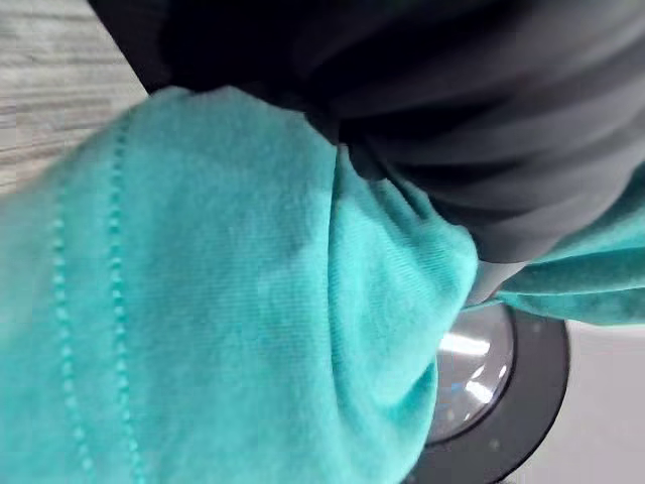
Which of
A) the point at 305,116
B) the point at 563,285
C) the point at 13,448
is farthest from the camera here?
the point at 563,285

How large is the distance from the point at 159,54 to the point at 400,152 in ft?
0.199

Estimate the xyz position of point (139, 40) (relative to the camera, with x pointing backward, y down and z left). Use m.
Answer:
(-0.069, -0.048, 0.043)

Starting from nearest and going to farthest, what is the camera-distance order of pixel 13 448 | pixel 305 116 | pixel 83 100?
pixel 13 448 → pixel 305 116 → pixel 83 100

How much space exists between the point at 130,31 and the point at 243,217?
0.175 feet

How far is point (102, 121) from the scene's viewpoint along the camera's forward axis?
0.519 metres

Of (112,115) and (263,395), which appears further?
(112,115)

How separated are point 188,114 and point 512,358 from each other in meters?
0.416

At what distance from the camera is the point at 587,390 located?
0.318 m

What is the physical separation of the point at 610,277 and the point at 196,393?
12.0 centimetres

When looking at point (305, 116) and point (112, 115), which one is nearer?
point (305, 116)

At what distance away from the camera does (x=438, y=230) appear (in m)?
0.074

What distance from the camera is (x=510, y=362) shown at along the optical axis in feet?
1.181

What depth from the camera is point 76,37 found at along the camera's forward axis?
0.493 metres

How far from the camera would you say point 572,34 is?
43 millimetres

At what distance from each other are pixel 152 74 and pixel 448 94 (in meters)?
0.071

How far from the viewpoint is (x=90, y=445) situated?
0.150 ft

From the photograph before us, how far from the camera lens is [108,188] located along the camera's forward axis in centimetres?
4.9

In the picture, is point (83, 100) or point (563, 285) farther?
point (83, 100)

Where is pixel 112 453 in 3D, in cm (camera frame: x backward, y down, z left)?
(-4.7, 3.1, 3.3)

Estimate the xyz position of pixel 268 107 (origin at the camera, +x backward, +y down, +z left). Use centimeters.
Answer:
(-6.0, -2.9, 1.2)

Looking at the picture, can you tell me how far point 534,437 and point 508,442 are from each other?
2.6cm

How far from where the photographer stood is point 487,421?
0.345 metres
